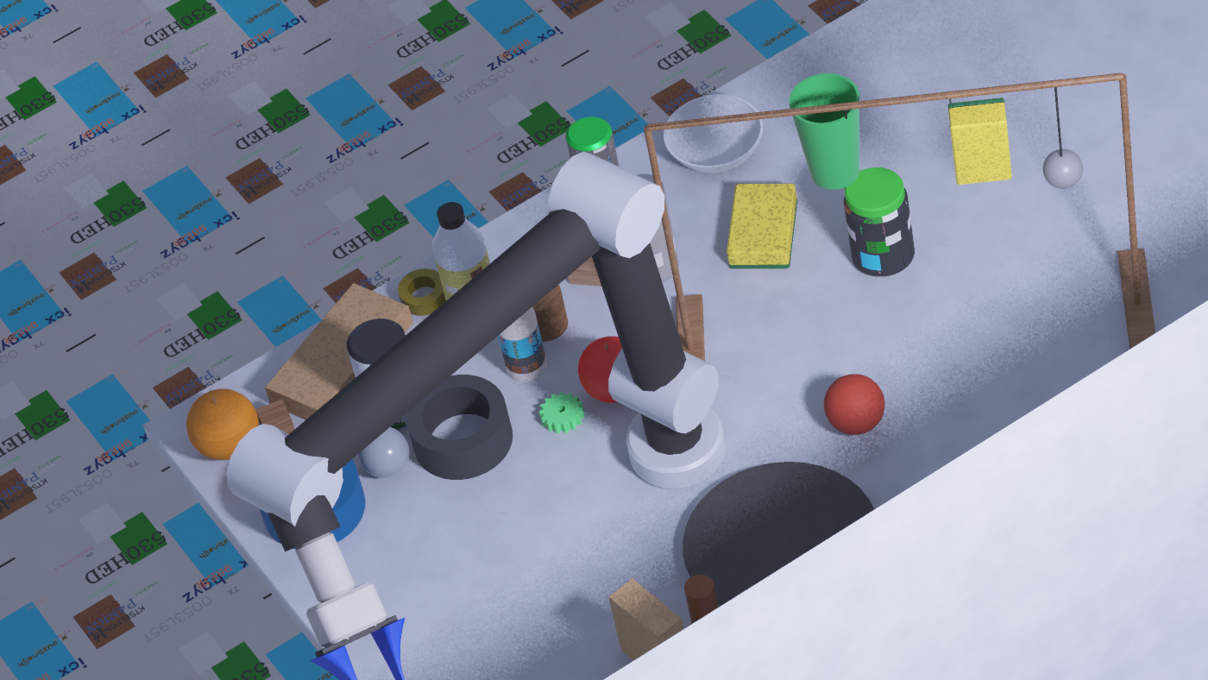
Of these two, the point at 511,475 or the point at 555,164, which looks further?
the point at 555,164

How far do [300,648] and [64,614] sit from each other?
0.347 metres

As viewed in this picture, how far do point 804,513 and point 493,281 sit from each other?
1.610 ft

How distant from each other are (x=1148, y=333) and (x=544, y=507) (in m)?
0.690

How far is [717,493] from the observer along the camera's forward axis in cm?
438.1

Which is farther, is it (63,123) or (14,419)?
(63,123)

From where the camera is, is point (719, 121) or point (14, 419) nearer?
point (719, 121)

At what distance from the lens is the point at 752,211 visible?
4.625 meters

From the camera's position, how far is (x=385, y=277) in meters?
5.869

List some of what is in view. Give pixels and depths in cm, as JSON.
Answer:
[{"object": "cup", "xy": [828, 129], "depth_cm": 425.5}, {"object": "box", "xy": [641, 620], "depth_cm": 418.6}]

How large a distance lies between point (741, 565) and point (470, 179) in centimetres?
174.5

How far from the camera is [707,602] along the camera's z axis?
4218 mm

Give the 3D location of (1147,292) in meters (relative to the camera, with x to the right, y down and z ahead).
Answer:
(0.601, -0.052, 4.485)

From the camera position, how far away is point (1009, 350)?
447.5 cm

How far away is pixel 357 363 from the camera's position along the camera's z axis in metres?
4.449

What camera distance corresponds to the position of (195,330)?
5.856m

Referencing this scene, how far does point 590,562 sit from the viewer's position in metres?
4.367

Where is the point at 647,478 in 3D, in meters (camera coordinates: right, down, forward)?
(0.047, 0.151, 4.415)
